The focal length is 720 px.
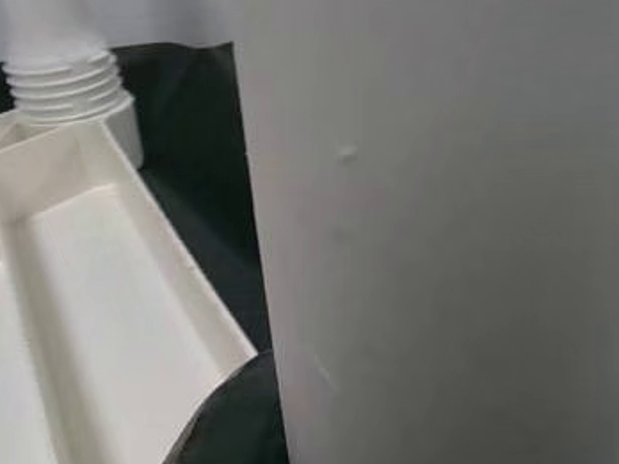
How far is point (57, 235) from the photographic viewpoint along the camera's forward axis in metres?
0.300

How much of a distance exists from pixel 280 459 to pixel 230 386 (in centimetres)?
1.1

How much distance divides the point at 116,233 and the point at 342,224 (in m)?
0.264

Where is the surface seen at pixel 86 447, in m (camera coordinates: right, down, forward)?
(-0.060, 0.059, 0.198)

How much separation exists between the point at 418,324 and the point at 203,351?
0.190m

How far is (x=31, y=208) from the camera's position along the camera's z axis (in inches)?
12.28

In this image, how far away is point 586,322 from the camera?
50 mm

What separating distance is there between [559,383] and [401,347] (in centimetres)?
1.2

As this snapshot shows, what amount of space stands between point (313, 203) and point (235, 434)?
0.084 ft

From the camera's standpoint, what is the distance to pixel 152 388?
0.221 meters

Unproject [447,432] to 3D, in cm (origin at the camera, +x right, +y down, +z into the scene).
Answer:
(1.0, 1.5, 5.3)

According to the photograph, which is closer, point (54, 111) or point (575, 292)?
point (575, 292)

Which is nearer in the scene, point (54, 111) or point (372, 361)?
point (372, 361)

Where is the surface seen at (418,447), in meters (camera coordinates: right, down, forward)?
(0.008, 0.017, 0.054)

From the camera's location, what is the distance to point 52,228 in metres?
0.303

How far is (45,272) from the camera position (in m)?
0.277

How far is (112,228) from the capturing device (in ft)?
1.007

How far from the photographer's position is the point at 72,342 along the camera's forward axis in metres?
0.241

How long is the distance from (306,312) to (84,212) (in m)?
0.277

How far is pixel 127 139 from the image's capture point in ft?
1.157

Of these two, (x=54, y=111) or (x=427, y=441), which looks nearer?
(x=427, y=441)
